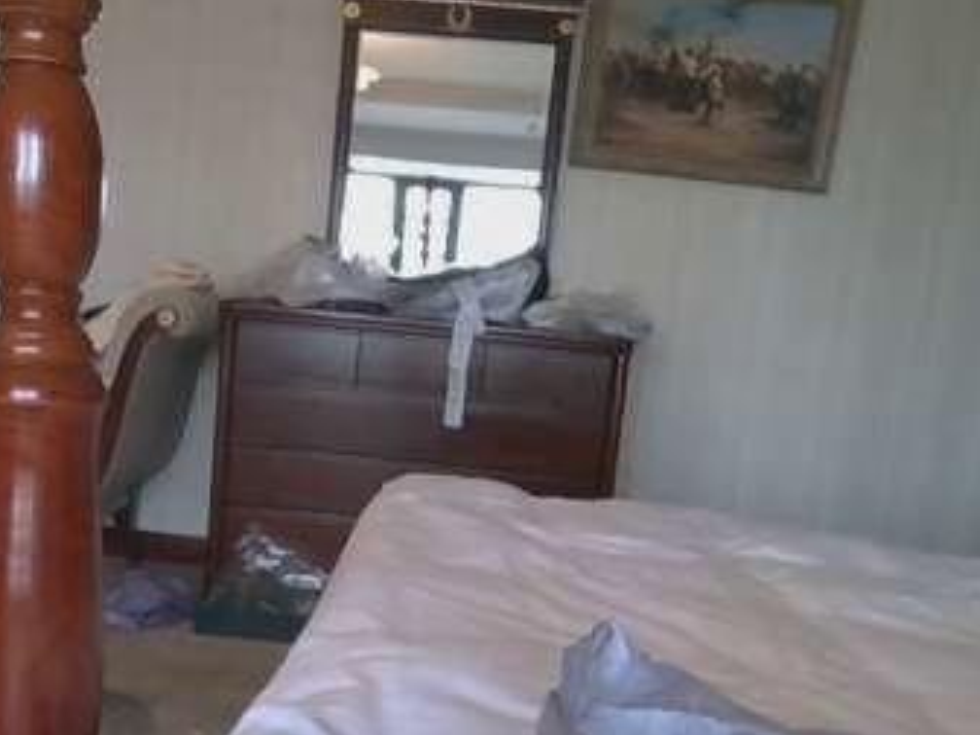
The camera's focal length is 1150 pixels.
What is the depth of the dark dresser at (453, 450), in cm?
332.9
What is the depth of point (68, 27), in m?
0.712
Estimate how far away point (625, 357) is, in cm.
324.6
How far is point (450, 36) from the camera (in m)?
3.547
